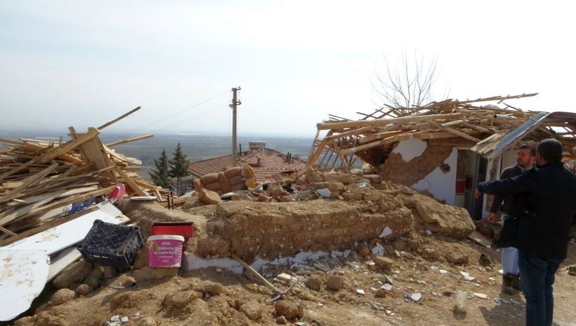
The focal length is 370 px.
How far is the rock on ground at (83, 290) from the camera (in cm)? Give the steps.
Edge pixels: (75, 289), (92, 289)
Physical size ~ 20.1 cm
Size in pixels = 92 - 75 = 17 px
Depth = focal length * physical size / size in pixels = 370 * 20.1 / 17 = 437.5 cm
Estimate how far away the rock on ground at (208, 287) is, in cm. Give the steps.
Edge pixels: (195, 284), (223, 290)
Physical size ~ 28.7 cm
Size in pixels = sqrt((223 - 195)**2 + (290 - 284)**2) = 29 px
Depth = focal length * physical size / size in pixels = 370 * 28.7 / 29 = 366.2 cm
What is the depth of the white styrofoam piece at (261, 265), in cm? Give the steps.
Edge pixels: (265, 259), (257, 270)
Physical size ~ 18.6 cm
Size in pixels = sqrt((265 - 257)**2 + (270 - 259)**2) = 14 px
Depth = focal length * physical size / size in pixels = 370 * 18.6 / 14 = 491.6 cm
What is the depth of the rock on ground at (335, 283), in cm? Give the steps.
Edge pixels: (325, 283), (344, 283)
Physical size ~ 22.6 cm
Size in pixels = 344 - 325 = 19 px
Depth = focal length * physical size / size in pixels = 370 * 22.6 / 19 = 440.1 cm
